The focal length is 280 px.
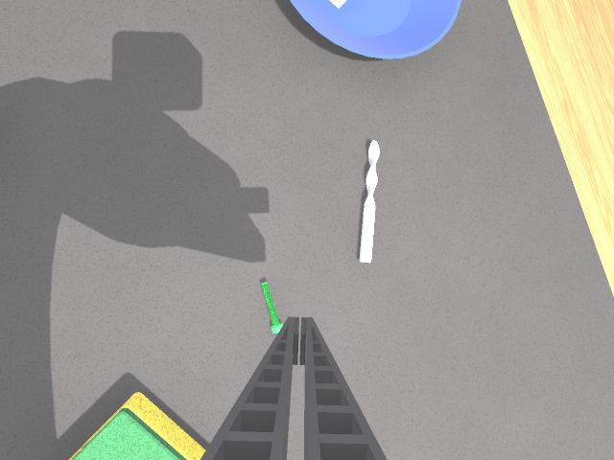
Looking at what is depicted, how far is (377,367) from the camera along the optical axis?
21.2 centimetres

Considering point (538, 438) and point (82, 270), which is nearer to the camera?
point (82, 270)

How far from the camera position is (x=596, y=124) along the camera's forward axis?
51.90 inches

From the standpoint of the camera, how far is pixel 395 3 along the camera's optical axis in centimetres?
23.9

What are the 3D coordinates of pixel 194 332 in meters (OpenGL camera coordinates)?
(-0.075, -0.068, -0.190)

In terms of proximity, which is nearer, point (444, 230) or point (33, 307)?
point (33, 307)

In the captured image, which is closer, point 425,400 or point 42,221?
point 42,221

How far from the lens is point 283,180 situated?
0.21m

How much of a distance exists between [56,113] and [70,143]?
22 mm

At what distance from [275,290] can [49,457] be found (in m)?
0.16

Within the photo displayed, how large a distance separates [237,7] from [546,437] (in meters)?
0.42

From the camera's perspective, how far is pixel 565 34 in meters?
1.33

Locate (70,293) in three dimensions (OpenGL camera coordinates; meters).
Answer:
(-0.148, -0.040, -0.178)

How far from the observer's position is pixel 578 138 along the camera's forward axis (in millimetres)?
1290

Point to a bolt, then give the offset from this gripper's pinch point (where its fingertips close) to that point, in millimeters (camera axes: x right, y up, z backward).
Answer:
(271,309), offset (-21, -8, -64)

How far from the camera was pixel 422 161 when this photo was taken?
9.25 inches

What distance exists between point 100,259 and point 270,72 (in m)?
0.18

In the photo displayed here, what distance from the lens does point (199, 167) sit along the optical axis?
0.655 ft
